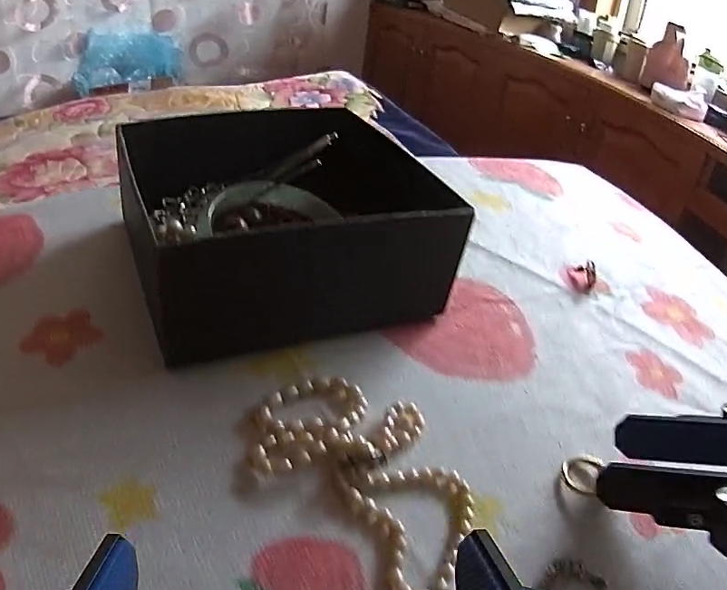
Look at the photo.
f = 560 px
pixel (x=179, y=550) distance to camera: 143 millimeters
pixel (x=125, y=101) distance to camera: 1236 millimeters
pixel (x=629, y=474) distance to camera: 162 millimeters
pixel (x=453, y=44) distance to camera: 1809 millimeters
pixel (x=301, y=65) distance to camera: 2131 millimeters
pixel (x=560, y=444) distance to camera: 205 millimeters
